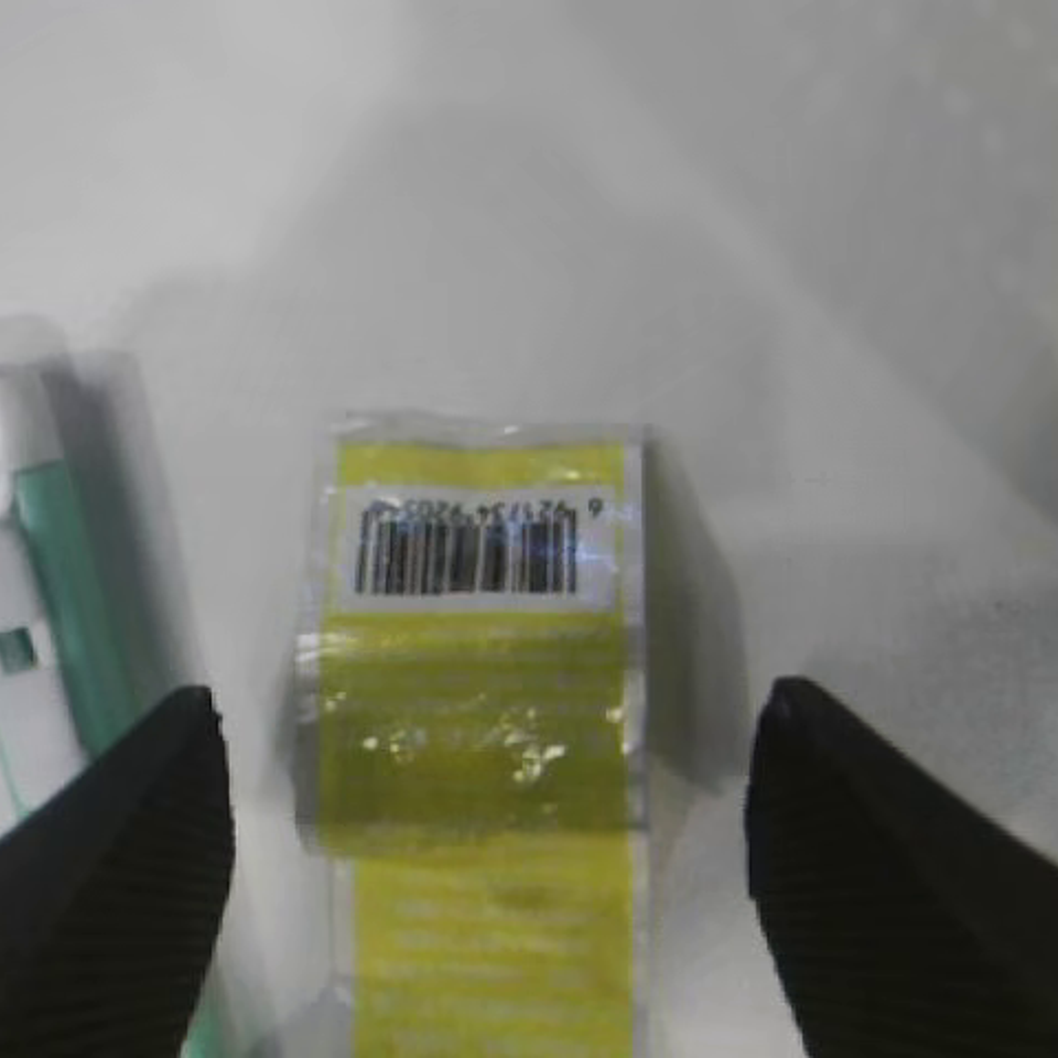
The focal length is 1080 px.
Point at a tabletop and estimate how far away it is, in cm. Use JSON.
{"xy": [441, 199], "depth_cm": 12.6}
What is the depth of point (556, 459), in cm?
12.4
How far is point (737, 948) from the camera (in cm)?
13.1
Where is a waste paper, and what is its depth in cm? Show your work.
Pixel: (479, 750)
Edges: (296, 736), (642, 736)
Apparent size = 642 - 296 = 346 px
Physical size ≈ 3.8 cm
Depth = focal length · physical size / apparent size = 1080 · 3.8 / 346 = 11.9 cm
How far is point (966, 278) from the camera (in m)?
0.121
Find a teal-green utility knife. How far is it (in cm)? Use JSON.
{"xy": [45, 640], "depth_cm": 12.1}
